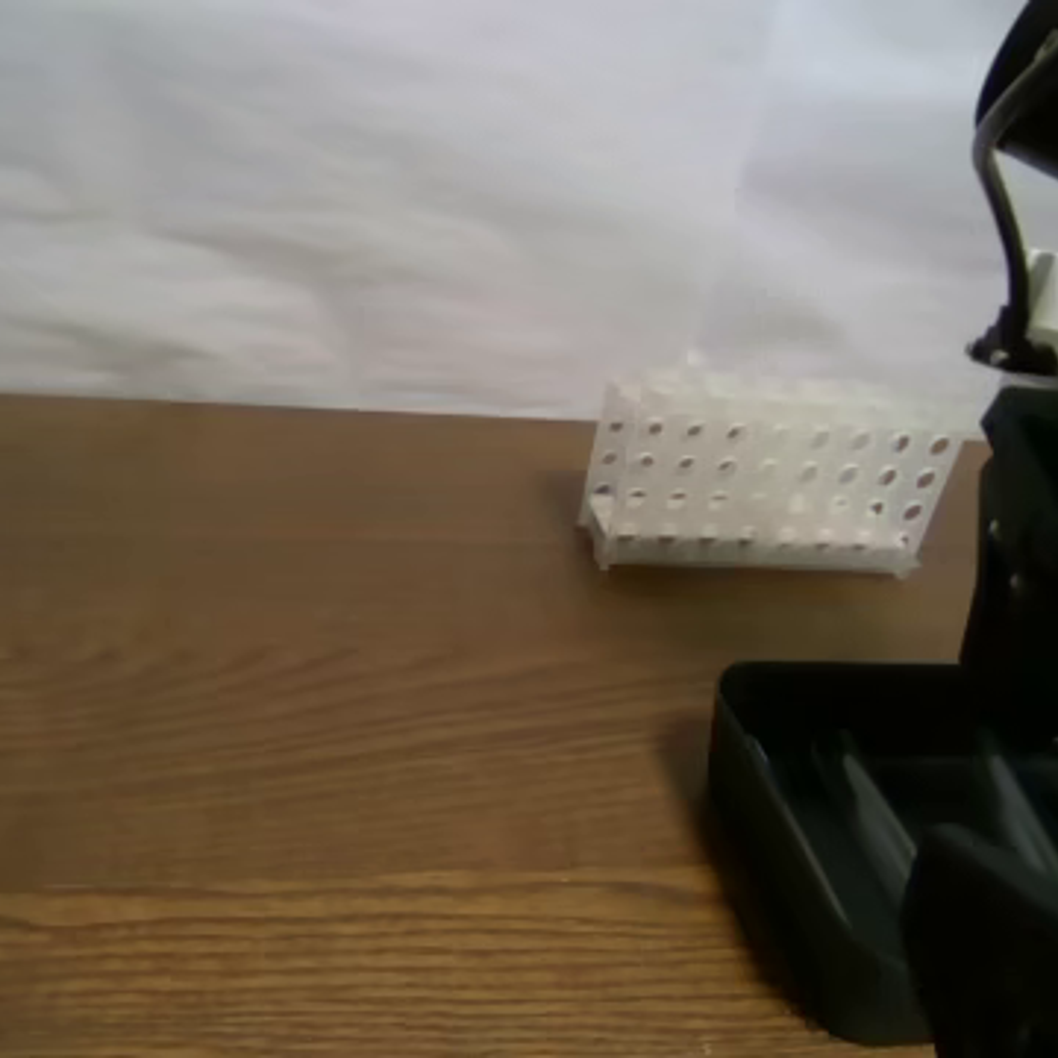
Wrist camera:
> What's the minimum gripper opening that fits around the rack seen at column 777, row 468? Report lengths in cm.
About 9.8 centimetres.
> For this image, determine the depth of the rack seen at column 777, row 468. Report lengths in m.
About 0.485 metres.
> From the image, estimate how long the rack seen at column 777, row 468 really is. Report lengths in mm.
About 189 millimetres.
